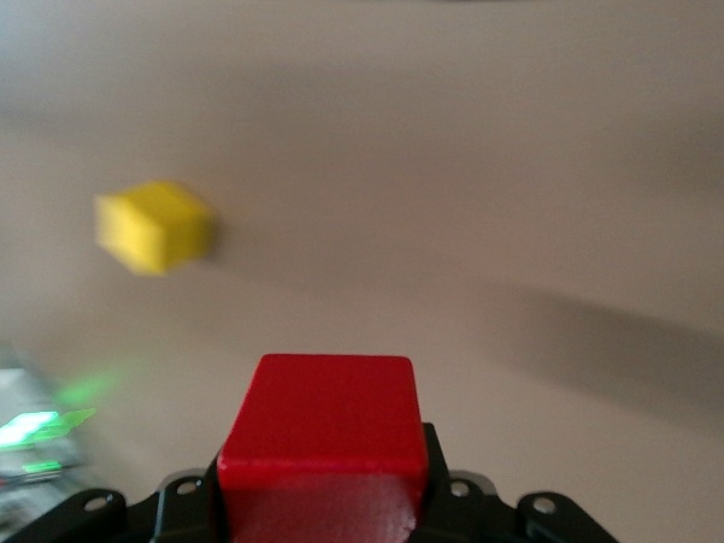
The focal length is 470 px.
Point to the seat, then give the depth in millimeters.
Seat not found.

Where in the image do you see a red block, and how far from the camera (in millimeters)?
(323, 434), 117 millimeters

